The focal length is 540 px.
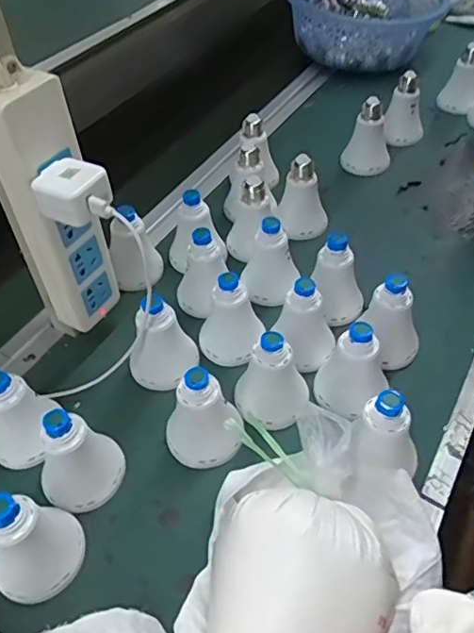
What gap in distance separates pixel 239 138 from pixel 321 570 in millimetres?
534

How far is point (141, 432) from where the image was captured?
1.560ft

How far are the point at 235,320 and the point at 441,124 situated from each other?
0.52 meters

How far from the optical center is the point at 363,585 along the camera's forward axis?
12.73 inches

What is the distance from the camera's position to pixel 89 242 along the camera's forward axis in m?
0.47

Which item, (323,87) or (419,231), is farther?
(323,87)

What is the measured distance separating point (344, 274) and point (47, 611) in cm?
36.7

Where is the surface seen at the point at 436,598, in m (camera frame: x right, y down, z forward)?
(0.111, 0.156, 0.304)

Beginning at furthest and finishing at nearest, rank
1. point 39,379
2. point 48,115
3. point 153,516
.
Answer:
point 39,379 > point 153,516 > point 48,115

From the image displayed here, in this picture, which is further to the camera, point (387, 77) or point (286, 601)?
point (387, 77)

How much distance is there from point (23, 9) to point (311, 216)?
1621mm

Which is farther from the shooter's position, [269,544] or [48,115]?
[48,115]

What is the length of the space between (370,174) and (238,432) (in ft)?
1.56

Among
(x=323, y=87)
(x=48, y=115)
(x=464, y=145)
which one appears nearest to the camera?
(x=48, y=115)

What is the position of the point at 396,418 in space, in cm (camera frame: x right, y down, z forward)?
(11.4, 7.3, 39.1)

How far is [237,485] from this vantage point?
0.42 meters

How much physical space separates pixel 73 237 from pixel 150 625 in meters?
0.29

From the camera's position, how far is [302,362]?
50.4cm

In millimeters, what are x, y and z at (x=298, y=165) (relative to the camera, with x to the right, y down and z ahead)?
(69, -169, 607)

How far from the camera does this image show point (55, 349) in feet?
1.79

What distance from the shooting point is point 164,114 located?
0.92 m

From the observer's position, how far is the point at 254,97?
0.95m

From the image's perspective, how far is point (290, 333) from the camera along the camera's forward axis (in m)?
0.50
